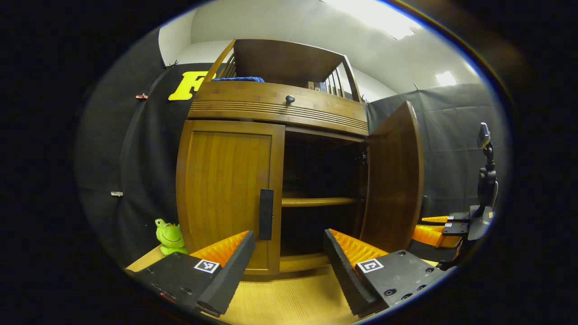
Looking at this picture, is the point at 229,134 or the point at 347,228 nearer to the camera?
the point at 229,134

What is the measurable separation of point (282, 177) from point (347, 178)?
0.301 m

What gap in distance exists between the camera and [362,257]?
0.077 meters

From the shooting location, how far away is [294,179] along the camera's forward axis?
0.703 m

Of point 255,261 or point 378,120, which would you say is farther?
point 378,120

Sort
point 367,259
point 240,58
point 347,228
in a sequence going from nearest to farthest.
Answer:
point 367,259
point 347,228
point 240,58

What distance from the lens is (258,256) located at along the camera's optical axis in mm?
327

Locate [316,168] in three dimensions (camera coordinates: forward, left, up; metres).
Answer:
(0.721, -0.148, -0.022)

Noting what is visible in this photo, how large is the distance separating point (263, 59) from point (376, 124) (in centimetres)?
118.4

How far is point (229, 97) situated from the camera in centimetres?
34.4

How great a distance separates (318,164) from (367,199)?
1.240ft

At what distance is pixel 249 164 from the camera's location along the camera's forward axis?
0.339 metres

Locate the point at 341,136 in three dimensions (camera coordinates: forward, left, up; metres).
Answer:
(0.411, -0.166, 0.098)

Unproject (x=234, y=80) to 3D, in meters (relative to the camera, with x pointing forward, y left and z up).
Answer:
(0.393, 0.181, 0.328)

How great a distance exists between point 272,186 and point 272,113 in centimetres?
21.6

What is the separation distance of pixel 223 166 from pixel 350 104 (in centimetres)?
45.5

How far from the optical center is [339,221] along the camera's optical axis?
55.2cm

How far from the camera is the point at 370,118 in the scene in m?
1.245

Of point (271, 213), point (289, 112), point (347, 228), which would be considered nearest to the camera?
point (271, 213)

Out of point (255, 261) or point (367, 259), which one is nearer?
point (367, 259)

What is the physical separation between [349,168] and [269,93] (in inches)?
16.04

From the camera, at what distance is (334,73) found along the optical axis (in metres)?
0.721

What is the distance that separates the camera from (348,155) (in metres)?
0.525
